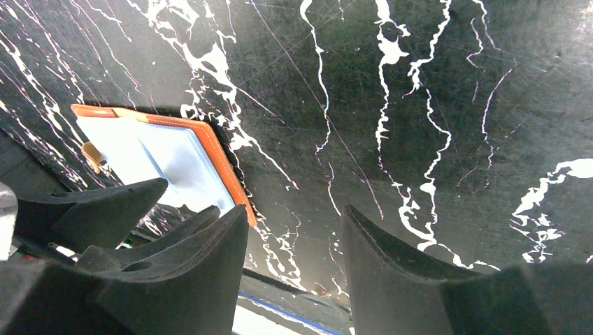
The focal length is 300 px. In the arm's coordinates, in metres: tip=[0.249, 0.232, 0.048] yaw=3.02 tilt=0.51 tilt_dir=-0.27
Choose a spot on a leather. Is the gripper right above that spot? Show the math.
Leather: pixel (85, 111)
Where the gripper would land: (322, 166)
Gap right in the image ≈ -0.212 m
Gap up in the image ≈ -0.027 m (measured parallel to the ground, though from here the point appears above the landing spot)
Image right, in the arm's axes = (cos(yaw), sin(yaw)) = (cos(3.02), sin(3.02)) = (-0.993, 0.121)
Image up, in the arm's axes = (-sin(yaw), cos(yaw)) = (-0.121, -0.993)
Move = gap right × image right + gap up × image up = -0.212 × (-0.993, 0.121) + (-0.027) × (-0.121, -0.993) = (0.214, 0.001) m
Goal = tip + move = (0.249, 0.232) + (0.214, 0.001) = (0.463, 0.233) m
Distance to move = √(0.214² + 0.001²) = 0.214 m
Lined up (within 0.02 m)? 0.214 ≥ 0.02, so no
